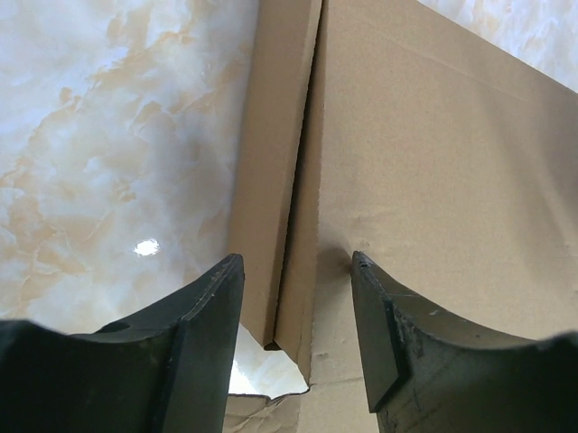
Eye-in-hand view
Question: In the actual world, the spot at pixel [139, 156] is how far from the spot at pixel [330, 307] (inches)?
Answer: My estimate is 4.8 inches.

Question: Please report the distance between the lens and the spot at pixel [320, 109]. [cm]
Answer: Maybe 14.8 centimeters.

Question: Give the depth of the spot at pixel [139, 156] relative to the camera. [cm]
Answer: Approximately 18.1 centimeters.

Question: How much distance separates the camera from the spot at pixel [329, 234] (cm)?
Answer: Maybe 14.6 centimeters.

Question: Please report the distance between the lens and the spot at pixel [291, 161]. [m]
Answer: Close to 0.152 meters.

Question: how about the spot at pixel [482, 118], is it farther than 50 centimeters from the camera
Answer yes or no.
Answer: No

